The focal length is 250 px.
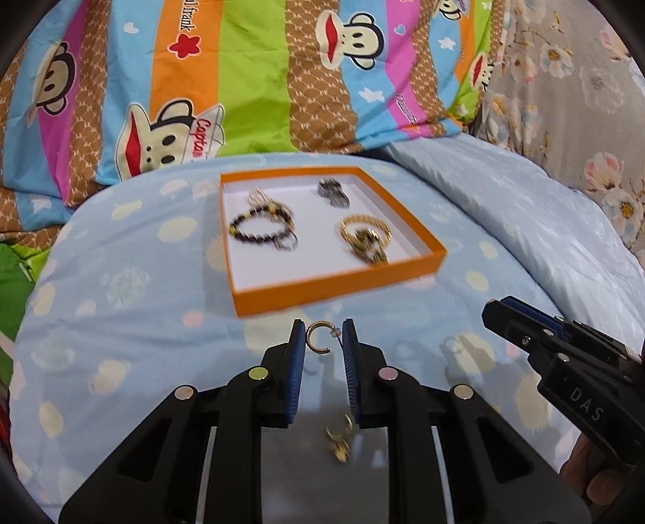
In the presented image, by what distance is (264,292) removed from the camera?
17.0 cm

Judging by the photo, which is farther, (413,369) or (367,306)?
(367,306)

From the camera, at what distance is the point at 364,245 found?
0.817 ft

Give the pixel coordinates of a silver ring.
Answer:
(332, 191)

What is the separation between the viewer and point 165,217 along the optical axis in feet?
0.847

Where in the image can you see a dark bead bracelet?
[262, 229]

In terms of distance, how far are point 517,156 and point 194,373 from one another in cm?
116.5

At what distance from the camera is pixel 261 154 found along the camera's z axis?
400 mm

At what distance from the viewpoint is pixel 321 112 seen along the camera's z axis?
454mm

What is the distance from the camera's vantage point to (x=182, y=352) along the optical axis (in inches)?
6.00

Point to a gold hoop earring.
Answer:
(318, 338)

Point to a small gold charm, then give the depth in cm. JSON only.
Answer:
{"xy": [338, 443], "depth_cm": 12.5}

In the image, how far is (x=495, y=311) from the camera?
4.91 inches

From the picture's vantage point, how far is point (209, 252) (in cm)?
22.9

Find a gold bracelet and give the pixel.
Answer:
[365, 238]

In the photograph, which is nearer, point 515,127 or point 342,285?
point 342,285

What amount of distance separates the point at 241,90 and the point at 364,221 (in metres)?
0.351

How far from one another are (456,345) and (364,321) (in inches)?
3.41

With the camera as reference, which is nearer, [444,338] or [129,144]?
[444,338]

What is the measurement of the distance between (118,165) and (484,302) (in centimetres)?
58.8

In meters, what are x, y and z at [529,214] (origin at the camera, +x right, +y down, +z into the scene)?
(0.418, -0.095, 0.365)

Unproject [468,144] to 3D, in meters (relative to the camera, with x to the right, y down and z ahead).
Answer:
(0.500, -0.404, 0.674)

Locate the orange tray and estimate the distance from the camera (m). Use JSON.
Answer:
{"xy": [338, 286], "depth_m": 0.196}
